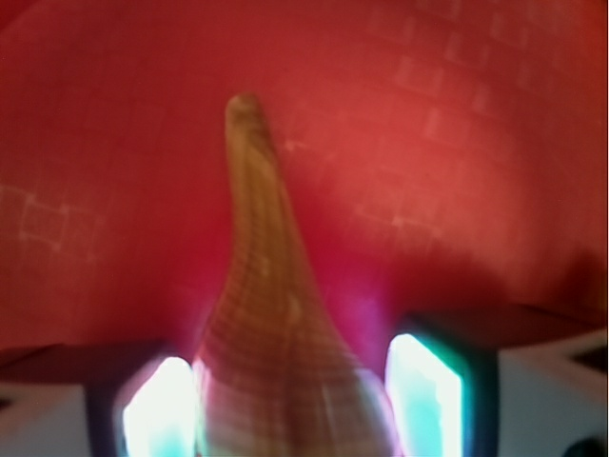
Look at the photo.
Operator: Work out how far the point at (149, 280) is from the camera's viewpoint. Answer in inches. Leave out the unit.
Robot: 2.8
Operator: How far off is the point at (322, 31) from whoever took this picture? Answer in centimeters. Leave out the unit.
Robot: 6.6
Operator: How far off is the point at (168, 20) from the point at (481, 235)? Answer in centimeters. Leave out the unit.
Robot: 8.5
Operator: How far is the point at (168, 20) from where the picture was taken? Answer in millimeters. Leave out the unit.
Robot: 64
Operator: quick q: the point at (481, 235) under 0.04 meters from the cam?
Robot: no
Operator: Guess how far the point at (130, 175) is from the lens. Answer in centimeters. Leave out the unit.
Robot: 6.8
